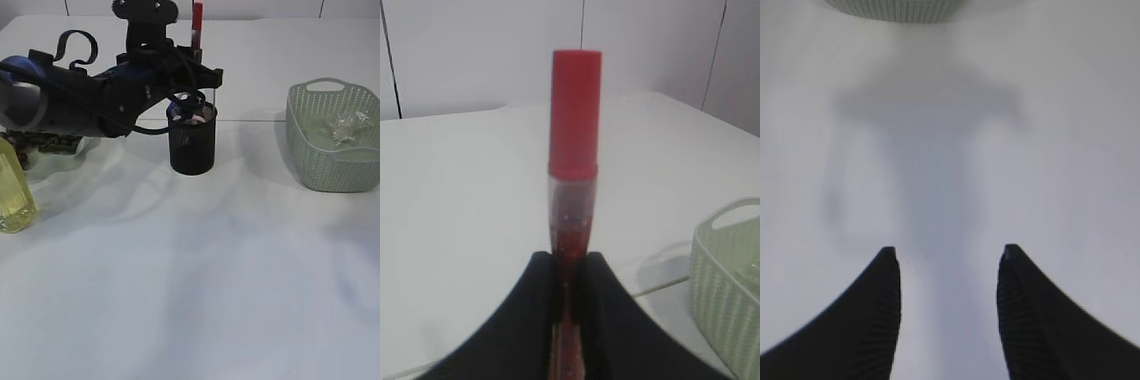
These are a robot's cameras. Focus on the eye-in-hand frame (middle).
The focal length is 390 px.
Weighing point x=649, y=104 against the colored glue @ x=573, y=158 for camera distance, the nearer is the colored glue @ x=573, y=158.
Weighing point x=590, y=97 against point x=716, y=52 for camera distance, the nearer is point x=590, y=97.
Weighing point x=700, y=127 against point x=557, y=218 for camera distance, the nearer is point x=557, y=218.
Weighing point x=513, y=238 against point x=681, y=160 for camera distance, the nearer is point x=513, y=238.
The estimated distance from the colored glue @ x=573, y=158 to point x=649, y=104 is 86.6 cm.
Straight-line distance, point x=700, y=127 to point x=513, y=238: 51.6 cm.
